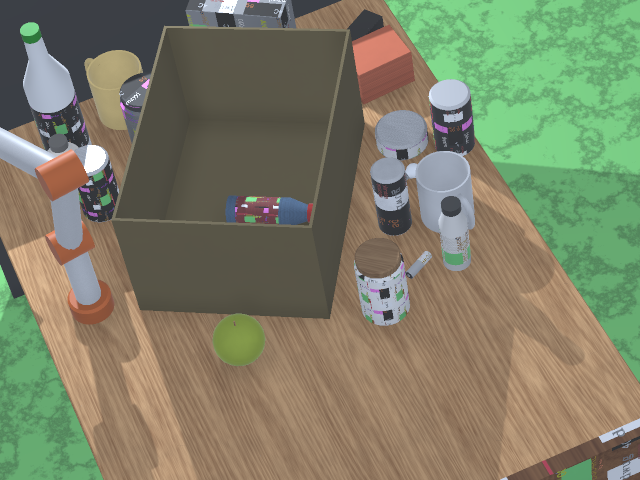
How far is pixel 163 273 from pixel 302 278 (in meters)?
0.215

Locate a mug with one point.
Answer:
[110, 83]

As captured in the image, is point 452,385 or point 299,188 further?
point 299,188

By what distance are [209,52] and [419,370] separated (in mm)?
637

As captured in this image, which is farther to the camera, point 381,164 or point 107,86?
point 107,86

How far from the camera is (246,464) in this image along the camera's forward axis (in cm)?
293.2

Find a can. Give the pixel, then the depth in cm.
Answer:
[452, 116], 317.1 cm

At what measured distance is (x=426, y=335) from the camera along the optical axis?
3.037m

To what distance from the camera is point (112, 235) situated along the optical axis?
10.624 feet

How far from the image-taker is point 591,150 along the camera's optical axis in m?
4.144

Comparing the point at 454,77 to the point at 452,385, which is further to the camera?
the point at 454,77

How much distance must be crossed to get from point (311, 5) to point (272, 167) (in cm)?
64.7

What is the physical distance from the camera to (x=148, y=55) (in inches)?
148.06

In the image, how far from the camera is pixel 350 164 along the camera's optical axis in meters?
3.204

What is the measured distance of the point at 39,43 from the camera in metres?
3.136

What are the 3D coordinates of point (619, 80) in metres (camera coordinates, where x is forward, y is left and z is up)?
(4.256, -0.631, 0.336)

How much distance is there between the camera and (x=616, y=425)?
2.896m

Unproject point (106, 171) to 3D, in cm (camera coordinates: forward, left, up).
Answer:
(318.2, 33.6, 10.8)

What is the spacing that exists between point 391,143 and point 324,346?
1.265 feet
